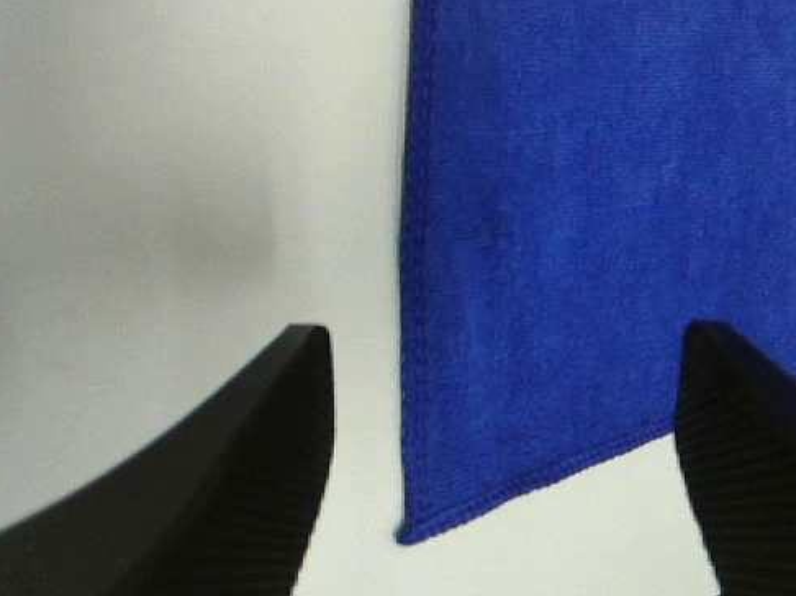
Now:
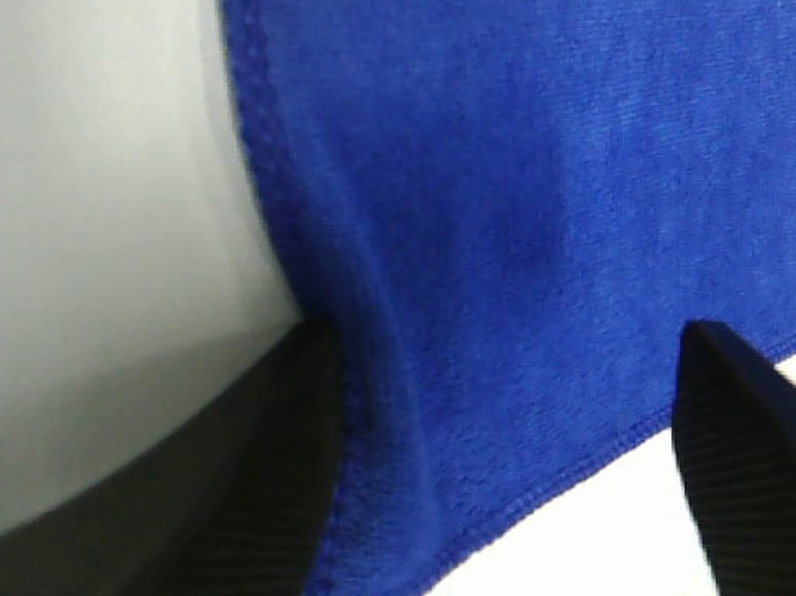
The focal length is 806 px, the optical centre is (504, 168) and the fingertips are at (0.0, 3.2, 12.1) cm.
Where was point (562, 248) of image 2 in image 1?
[615, 271]
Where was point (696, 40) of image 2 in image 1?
[723, 122]
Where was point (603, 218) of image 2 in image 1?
[646, 251]
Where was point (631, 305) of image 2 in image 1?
[664, 322]
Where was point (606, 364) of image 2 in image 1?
[644, 366]
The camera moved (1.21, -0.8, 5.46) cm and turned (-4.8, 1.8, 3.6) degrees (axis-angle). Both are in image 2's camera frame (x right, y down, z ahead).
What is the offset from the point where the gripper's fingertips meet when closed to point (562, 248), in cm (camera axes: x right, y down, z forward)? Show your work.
Same point in image 1: (615, 271)
Lens distortion: small
With the camera's turn undone = (615, 271) rotated by (4.8, -1.8, -3.6) degrees = (593, 196)
Disparity in y = 196 - 248 = -52 px
Pixels from centre = 196 - 168 = 28 px
Depth = (focal length · move down - pixels from centre · move ahead) / disparity = (806 · (-0.8) - 28 · 5.46) / (-52) = (-644.8 - 152.88) / (-52) = -797.68 / (-52) = 15.3 cm
Right of the camera = (x - centre x) · depth / focal length = (562 - 504) · 15.3 / 806 = 1.1 cm
Down from the camera = (y - centre y) · depth / focal length = (248 - 168) · 15.3 / 806 = 1.5 cm
From the fingertips = (right, down, depth) - fingertips = (1.1, 1.5, 15.3) - (0.0, 3.2, 12.1) = (1.1, -1.7, 3.2) cm
Between the fingers? no
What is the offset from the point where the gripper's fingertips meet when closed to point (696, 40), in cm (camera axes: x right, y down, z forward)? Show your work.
Same point in image 1: (723, 122)
Lens distortion: small
With the camera's turn undone = (723, 122) rotated by (4.8, -1.8, -3.6) degrees = (692, 42)
Disparity in x = 692 - 696 = -4 px, too small to triangulate
Depth by eye ≈ 17.1 cm
Right of the camera = (x - centre x) · depth / focal length = (696 - 504) · 17.1 / 806 = 4.1 cm
Down from the camera = (y - centre y) · depth / focal length = (40 - 168) · 17.1 / 806 = -2.7 cm
From the fingertips = (right, down, depth) - fingertips = (4.1, -2.7, 17.1) - (0.0, 3.2, 12.1) = (4.1, -5.9, 5.0) cm
Between the fingers? no
